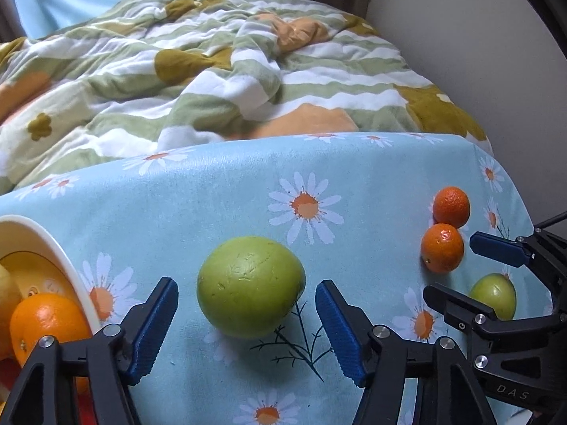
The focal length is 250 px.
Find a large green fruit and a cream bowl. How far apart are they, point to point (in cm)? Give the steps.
Large green fruit: pixel (250, 286), depth ≈ 9.7 cm
Cream bowl: pixel (63, 254), depth ≈ 10.6 cm
Difference in the image plane ≈ 10.3 cm
Depth difference = 10.6 - 9.7 = 0.9 cm
Distance = √(difference in the image plane² + depth difference²) = √(10.3² + 0.9²) = 10.3 cm
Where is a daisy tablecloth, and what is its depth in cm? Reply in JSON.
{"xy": [210, 198], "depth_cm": 16.2}
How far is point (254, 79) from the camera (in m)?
0.37
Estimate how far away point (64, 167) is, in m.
0.31
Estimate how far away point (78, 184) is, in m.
0.16
